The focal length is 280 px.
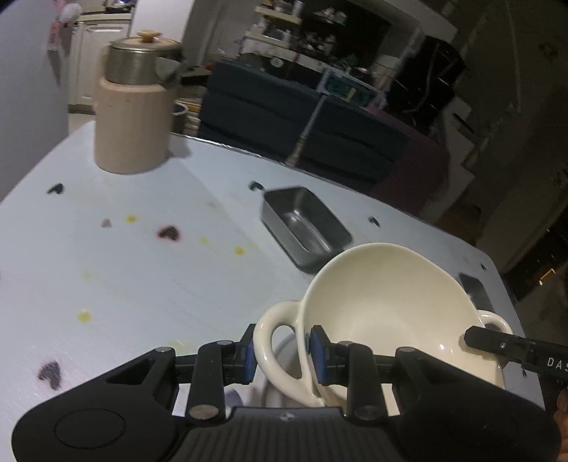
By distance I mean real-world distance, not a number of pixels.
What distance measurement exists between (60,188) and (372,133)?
38.36 inches

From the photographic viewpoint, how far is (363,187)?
1.148 m

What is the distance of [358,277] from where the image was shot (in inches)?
7.77

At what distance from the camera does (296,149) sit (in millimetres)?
994

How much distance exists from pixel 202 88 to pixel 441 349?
2320mm

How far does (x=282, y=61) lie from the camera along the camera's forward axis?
1.740 metres

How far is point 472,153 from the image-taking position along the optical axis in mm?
1970

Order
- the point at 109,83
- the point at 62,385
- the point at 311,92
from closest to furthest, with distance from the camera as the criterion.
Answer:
the point at 62,385
the point at 109,83
the point at 311,92

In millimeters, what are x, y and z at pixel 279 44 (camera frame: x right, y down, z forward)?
(-35, -1327, 1663)

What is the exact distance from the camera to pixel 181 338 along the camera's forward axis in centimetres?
27.0

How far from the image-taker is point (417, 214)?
2.480m

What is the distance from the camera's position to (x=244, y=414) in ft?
0.183

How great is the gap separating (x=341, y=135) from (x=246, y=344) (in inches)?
38.26

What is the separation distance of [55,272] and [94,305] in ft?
0.246

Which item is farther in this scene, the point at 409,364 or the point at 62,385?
the point at 62,385

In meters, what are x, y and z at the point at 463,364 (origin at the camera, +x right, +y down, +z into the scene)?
(0.150, 0.105, 0.177)

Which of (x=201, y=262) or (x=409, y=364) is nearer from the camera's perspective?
(x=409, y=364)

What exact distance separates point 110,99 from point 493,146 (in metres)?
2.875

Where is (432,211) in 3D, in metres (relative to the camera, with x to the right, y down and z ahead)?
(1.420, -0.226, 2.436)

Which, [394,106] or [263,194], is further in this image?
[394,106]

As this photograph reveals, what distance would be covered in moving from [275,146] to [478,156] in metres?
2.057

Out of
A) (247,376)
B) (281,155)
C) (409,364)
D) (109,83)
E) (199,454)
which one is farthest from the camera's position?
(281,155)

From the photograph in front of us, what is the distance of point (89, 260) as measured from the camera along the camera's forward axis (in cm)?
28.5
